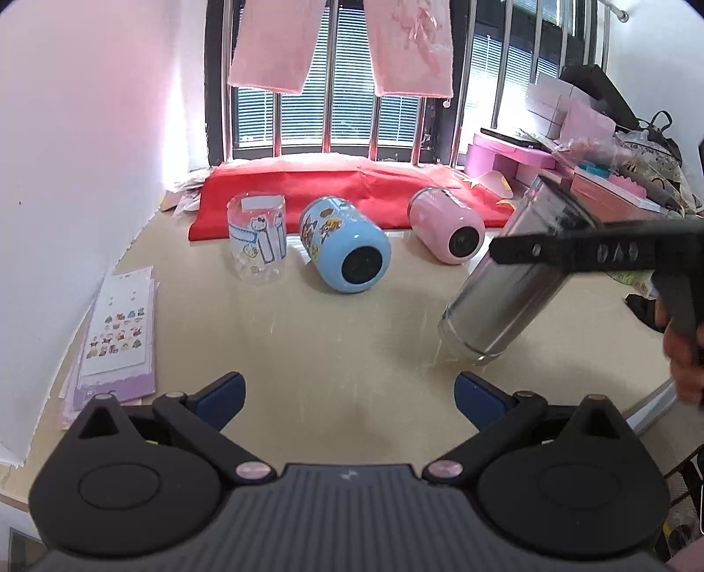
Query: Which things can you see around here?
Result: I can see a table with several cup-like containers, a stack of sticker sheets or cards, a cloth, boxes, clothing hanging by a barred window, and a gripper.
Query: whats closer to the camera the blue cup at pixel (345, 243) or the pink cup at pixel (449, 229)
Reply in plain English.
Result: The blue cup sits closer.
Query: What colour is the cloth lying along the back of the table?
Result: The cloth at the back of the table is red.
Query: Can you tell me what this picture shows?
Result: A gripper is in front of a beige table holding cup-like containers, with another dark tool reaching in from the right to a tilted clear cylinder, and a barred window behind.
